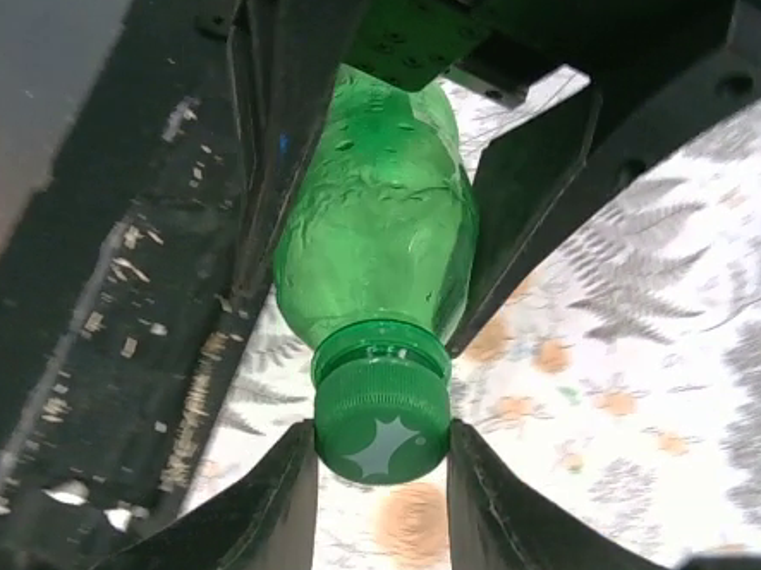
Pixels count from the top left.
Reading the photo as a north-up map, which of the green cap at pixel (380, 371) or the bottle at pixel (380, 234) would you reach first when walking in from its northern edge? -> the bottle
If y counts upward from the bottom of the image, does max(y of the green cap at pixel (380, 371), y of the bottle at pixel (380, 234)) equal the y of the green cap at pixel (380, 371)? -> no
